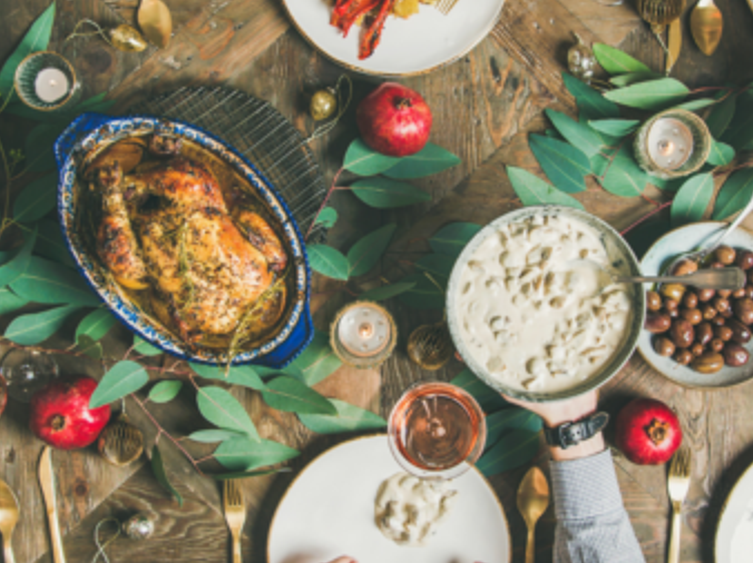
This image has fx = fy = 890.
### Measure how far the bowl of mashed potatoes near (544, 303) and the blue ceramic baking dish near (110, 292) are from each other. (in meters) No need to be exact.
Somewhere around 0.45 meters.

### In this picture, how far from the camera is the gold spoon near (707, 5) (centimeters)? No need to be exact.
About 102 centimeters from the camera.

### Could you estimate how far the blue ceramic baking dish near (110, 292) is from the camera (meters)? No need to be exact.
The depth is 0.91 meters.

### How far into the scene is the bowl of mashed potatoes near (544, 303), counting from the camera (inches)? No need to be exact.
37 inches.

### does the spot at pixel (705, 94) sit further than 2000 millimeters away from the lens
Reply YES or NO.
NO

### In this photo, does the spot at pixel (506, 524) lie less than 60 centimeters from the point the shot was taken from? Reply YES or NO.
NO

